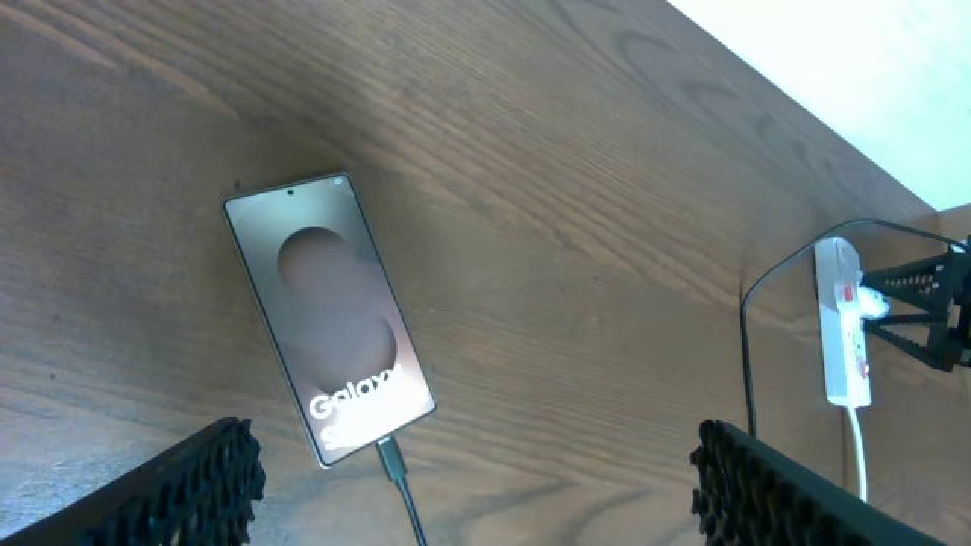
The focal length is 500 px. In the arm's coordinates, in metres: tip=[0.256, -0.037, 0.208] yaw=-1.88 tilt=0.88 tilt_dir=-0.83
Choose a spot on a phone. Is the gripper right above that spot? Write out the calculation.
Phone: pixel (301, 234)
Spot straight below the gripper: (283, 423)
Gap right in the picture ≈ -0.005 m (measured parallel to the ground, though from here the point appears right of the landing spot)
Gap up in the picture ≈ 0.108 m
Picture right, in the arm's axes = (cos(yaw), sin(yaw)) = (cos(-1.88), sin(-1.88)) = (-0.304, -0.953)
Picture up, in the arm's axes = (-sin(yaw), cos(yaw)) = (0.953, -0.304)
Move = gap right × picture right + gap up × picture up = -0.005 × (-0.304, -0.953) + 0.108 × (0.953, -0.304) = (0.104, -0.028) m
Goal = tip + move = (0.256, -0.037) + (0.104, -0.028) = (0.360, -0.065) m
Distance to move = √(0.104² + (-0.028)²) = 0.108 m
Lined up (within 0.02 m)? 0.108 ≥ 0.02, so no
